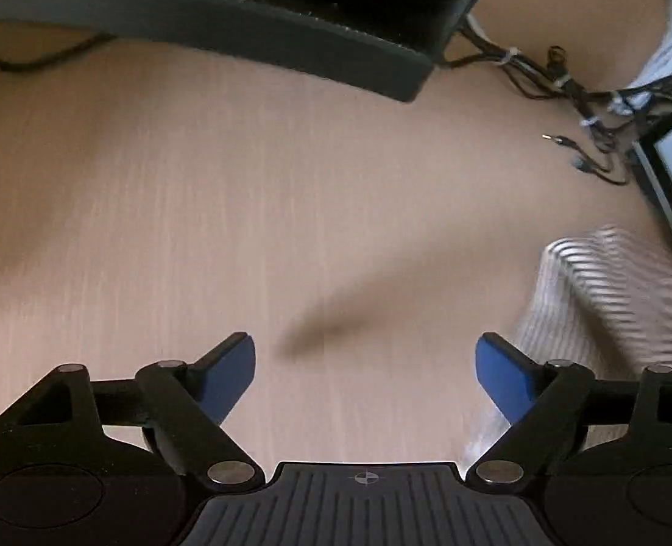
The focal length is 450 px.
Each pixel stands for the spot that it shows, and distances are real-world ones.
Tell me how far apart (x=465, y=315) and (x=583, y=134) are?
0.267m

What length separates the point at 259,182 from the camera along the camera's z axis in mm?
206

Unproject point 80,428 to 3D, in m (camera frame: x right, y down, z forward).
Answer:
(-0.045, 0.028, 0.067)

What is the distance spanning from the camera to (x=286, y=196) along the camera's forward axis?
20.9 centimetres

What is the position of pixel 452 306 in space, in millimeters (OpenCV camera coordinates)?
(58, 17, 221)

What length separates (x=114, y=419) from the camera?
0.087 m

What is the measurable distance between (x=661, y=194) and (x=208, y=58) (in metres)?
0.419

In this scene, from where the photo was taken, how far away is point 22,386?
0.423 ft

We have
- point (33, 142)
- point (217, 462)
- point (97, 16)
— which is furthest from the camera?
point (33, 142)

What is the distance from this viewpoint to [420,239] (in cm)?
23.2

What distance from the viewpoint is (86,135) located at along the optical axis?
6.96 inches

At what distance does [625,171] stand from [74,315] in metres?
0.465

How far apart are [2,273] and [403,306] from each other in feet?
0.573

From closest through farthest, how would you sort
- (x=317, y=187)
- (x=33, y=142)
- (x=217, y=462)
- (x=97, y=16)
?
(x=217, y=462) → (x=97, y=16) → (x=33, y=142) → (x=317, y=187)

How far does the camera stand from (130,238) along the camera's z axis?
16.9 cm

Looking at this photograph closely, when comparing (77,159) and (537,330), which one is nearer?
(77,159)

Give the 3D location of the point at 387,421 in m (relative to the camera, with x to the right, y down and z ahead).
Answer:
(0.021, 0.062, 0.182)

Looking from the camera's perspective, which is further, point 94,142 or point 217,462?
point 94,142

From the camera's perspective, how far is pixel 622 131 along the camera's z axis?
0.374 metres

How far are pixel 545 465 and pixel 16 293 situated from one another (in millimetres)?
174

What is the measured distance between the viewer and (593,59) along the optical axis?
0.365 metres

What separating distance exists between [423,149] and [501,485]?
0.757 ft
